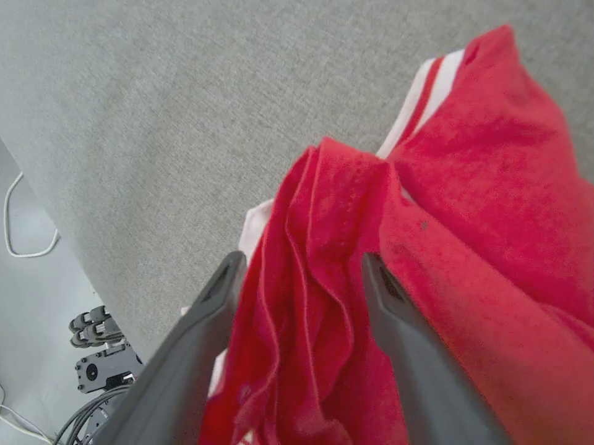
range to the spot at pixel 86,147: 21 cm
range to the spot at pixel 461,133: 9 cm
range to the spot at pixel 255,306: 10 cm
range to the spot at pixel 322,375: 11 cm
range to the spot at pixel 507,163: 9 cm
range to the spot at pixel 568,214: 8 cm
